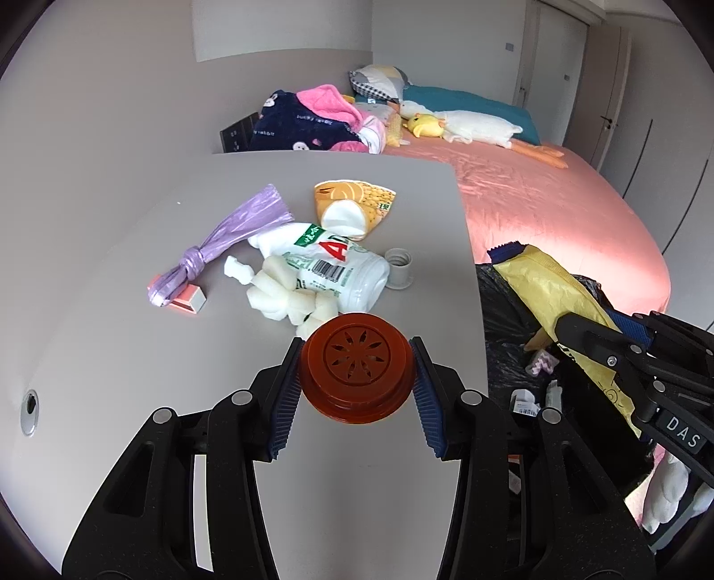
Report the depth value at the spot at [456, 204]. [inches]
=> 13.5in
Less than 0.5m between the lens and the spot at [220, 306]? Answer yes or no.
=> yes
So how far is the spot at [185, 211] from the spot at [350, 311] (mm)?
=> 304mm
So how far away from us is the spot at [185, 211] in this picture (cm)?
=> 33.3cm
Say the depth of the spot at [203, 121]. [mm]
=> 423mm
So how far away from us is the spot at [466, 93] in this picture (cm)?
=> 156.3cm
